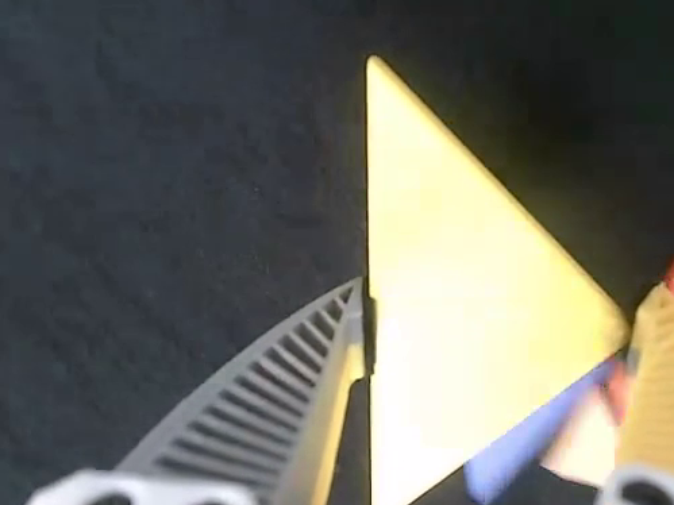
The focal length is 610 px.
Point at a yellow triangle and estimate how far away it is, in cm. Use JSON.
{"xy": [493, 319], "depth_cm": 12.0}
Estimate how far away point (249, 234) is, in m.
0.160
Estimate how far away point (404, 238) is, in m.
0.118
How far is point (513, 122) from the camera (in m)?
0.146
